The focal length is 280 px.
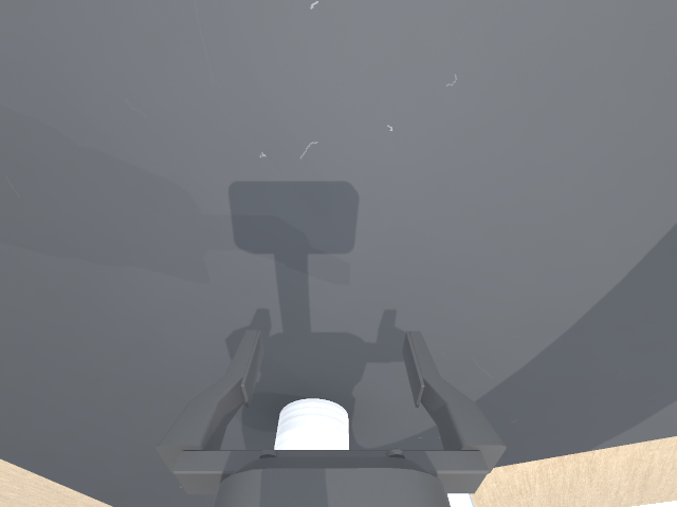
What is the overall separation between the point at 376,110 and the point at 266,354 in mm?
158

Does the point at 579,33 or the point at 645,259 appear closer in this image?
the point at 579,33

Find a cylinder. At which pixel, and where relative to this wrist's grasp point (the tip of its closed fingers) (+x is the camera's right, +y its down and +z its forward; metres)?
(312, 426), offset (-0.016, 0.080, 0.067)

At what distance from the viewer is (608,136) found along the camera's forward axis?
0.115m

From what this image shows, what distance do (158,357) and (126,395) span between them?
58 mm

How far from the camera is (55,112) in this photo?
0.109 m

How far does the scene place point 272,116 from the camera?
0.111 metres

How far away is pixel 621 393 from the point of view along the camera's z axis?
0.697 feet

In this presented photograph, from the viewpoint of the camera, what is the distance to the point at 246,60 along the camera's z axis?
0.331 feet

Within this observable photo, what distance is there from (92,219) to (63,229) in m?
0.017

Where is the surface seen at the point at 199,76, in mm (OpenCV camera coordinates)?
(-51, -65, 103)

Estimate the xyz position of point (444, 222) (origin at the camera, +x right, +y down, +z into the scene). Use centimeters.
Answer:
(5.1, -1.5, 13.5)

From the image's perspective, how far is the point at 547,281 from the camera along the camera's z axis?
0.155m

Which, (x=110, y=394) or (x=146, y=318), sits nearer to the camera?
(x=146, y=318)

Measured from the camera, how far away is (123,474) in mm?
284

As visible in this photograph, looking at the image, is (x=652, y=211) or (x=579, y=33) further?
(x=652, y=211)

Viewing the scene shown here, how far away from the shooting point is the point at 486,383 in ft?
0.673

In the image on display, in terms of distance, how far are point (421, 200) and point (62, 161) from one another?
0.511 ft
